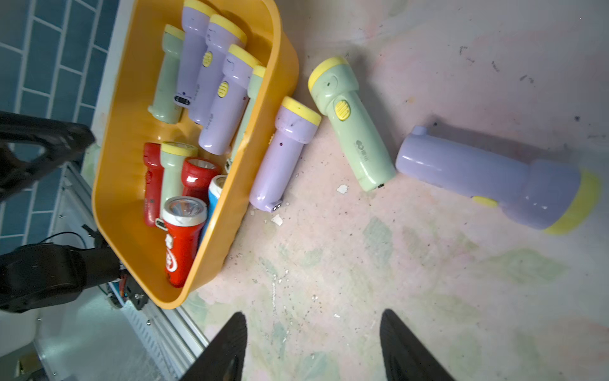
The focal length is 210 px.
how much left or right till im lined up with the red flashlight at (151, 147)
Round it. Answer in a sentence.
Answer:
The side-to-side move that centers the gripper on the red flashlight at (151, 147) is 9 in left.
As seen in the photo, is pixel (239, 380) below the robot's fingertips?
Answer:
Yes.
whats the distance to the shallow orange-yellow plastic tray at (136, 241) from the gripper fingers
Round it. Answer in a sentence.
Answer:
The separation between the fingertips and the shallow orange-yellow plastic tray measures 14 in.
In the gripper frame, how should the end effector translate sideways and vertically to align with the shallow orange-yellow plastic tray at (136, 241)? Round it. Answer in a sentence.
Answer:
The in-plane displacement from the gripper axis to the shallow orange-yellow plastic tray at (136, 241) amounts to 11 in left and 5 in down.
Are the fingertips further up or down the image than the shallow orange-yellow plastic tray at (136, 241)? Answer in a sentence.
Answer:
The fingertips are further down in the image.
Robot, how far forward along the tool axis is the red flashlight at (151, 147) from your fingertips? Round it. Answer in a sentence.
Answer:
For the fingertips to be even with the red flashlight at (151, 147), the arm must advance 10 in.
